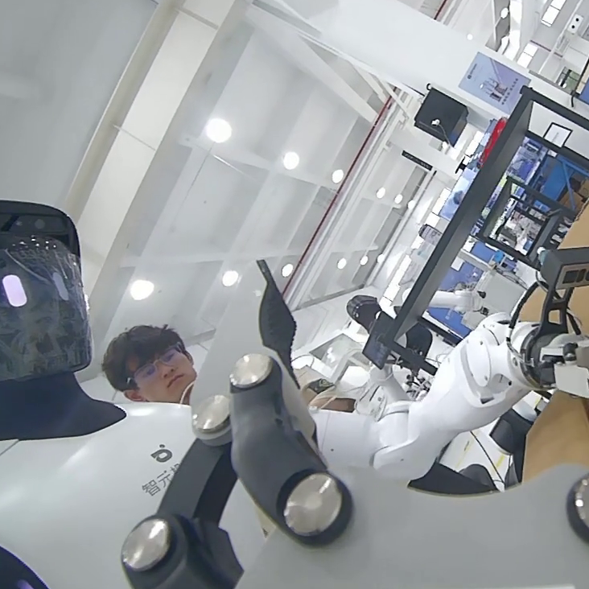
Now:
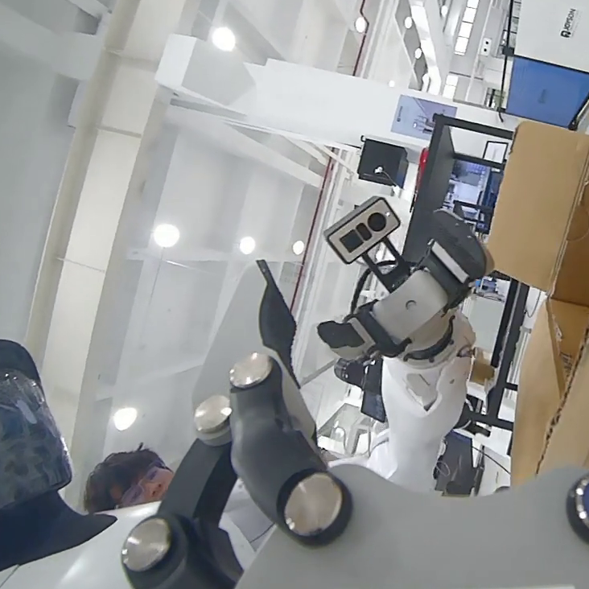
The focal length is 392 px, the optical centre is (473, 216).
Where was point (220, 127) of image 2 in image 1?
[295, 38]
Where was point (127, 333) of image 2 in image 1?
[164, 210]
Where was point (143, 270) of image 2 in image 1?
[190, 158]
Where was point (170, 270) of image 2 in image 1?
[215, 165]
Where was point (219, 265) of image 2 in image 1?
[260, 172]
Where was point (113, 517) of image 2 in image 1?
[123, 412]
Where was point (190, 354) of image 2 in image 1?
[216, 244]
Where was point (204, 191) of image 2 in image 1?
[265, 95]
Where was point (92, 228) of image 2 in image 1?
[155, 103]
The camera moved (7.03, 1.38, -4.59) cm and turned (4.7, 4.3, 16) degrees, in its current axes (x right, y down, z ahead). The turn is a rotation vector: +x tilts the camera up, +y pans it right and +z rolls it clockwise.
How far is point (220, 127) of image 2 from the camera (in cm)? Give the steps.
In image 1: (295, 38)
Lens distortion: small
With the camera's turn undone = (295, 38) rotated by (-4.7, -4.3, -16) degrees = (225, 129)
Disparity in x = 225 - 220 = 5 px, too small to triangulate
Depth ≈ 390.4 cm
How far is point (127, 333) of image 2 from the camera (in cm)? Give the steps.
In image 1: (164, 210)
Lens distortion: too large to triangulate
Depth ≈ 345.1 cm
